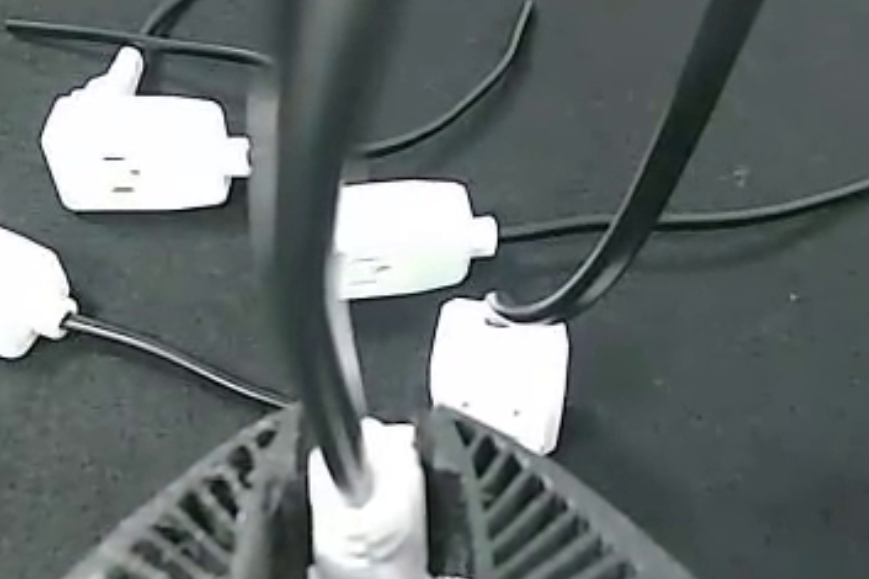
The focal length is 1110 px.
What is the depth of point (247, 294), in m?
0.295
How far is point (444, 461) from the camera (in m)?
0.122
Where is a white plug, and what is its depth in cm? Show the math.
Pixel: (365, 565)
Edge pixels: (313, 537), (427, 537)
Apparent size = 427 − 313 = 114 px
Physical size ≈ 1.3 cm
Depth = focal length × physical size ÷ apparent size = 1110 × 1.3 ÷ 114 = 12.7 cm
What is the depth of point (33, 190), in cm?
31.2
